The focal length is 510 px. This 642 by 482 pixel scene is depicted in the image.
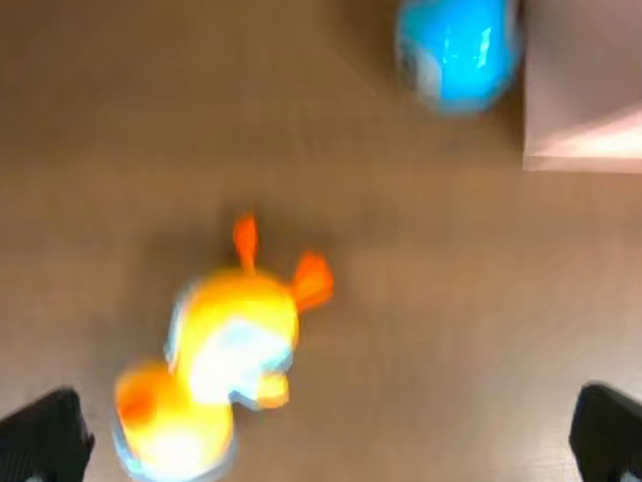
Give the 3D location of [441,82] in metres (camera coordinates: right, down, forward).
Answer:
(0.055, -0.072, 0.229)

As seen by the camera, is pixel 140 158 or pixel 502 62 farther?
pixel 140 158

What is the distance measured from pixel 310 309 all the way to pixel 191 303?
0.217ft

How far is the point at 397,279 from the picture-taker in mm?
268

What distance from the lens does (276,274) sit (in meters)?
0.266

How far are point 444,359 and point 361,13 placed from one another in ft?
0.617

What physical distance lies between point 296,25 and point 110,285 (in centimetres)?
16.6

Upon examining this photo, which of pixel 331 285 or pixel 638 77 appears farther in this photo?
pixel 331 285

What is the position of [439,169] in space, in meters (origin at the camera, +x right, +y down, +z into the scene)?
(0.063, -0.038, 0.268)

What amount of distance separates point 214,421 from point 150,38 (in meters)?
0.193

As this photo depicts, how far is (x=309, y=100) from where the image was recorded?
26.7cm

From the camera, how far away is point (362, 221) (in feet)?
0.876

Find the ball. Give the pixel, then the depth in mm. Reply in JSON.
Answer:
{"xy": [461, 35], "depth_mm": 214}

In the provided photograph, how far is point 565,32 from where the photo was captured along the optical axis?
0.231 m

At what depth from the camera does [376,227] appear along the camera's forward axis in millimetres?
267

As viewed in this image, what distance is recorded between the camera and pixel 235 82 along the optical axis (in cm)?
26.6

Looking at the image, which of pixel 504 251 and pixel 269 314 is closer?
pixel 269 314

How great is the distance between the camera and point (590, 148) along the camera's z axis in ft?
0.803
